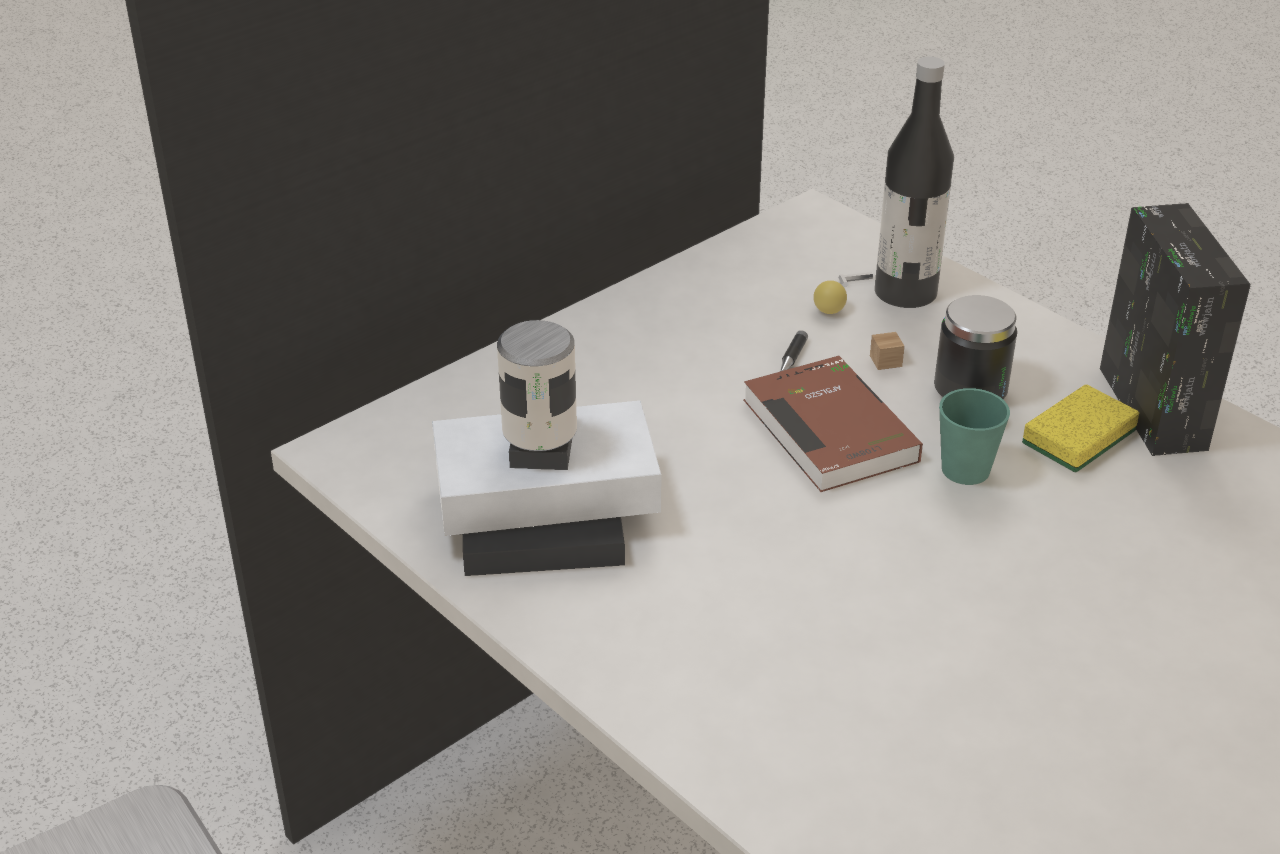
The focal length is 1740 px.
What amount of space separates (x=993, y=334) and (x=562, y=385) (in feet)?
1.637

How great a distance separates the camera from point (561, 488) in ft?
5.568

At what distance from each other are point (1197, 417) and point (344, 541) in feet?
3.355

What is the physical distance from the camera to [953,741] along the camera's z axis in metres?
1.536

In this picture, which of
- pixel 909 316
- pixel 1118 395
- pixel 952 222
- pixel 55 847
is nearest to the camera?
pixel 55 847

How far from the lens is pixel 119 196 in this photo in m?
3.766

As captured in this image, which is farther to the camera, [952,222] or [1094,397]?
[952,222]

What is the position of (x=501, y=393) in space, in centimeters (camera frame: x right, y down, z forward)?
(-13.4, -3.2, 168.0)

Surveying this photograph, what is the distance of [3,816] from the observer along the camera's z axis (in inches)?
95.03

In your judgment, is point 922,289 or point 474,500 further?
point 922,289

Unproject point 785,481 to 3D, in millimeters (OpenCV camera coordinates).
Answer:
(152, 57, 1823)

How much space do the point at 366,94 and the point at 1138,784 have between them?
1048 millimetres

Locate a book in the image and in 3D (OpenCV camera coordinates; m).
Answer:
[832,423], at (0.206, -0.004, 1.860)

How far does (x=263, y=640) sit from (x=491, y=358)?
1.558 ft

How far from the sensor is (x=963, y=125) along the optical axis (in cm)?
402.2

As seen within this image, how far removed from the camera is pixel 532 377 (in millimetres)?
1640

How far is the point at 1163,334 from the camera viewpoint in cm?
179.9

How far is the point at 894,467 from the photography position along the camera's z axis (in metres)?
1.839

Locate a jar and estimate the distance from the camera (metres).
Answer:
[976,346], 1.870 metres
